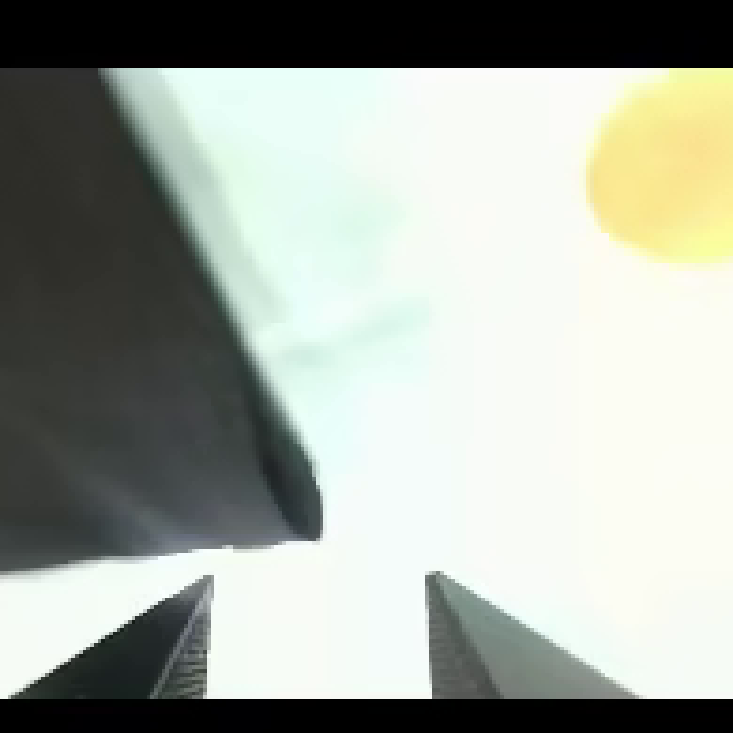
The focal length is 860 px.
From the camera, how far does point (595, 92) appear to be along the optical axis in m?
0.181

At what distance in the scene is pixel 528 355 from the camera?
227 mm

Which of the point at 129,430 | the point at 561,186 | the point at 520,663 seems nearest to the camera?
the point at 520,663

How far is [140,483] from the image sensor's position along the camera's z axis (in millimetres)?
285

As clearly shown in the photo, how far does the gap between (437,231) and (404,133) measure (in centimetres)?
2.5

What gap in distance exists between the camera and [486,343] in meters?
0.225

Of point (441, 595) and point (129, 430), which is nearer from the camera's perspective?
point (441, 595)

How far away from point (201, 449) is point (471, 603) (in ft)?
0.410

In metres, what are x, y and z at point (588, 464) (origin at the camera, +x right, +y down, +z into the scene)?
(0.064, 0.029, 0.253)

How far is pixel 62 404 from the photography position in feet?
0.884

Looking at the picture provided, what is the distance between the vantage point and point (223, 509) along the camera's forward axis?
0.285 m

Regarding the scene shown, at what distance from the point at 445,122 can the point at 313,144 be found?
3.1 centimetres

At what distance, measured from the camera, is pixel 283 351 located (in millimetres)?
241

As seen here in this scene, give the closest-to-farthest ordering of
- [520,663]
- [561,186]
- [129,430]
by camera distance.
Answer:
1. [520,663]
2. [561,186]
3. [129,430]

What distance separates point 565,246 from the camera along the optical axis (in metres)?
0.204

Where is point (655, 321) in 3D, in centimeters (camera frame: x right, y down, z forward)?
(7.0, -1.1, 21.7)

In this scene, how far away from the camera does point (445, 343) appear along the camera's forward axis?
8.96 inches

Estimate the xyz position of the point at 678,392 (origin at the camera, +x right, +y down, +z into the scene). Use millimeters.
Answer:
(81, 7, 229)

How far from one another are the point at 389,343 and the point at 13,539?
187mm

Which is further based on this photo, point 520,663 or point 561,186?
point 561,186

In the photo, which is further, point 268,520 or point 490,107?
point 268,520

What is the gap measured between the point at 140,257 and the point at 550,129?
112 mm

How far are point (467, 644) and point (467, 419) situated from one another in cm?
9.3
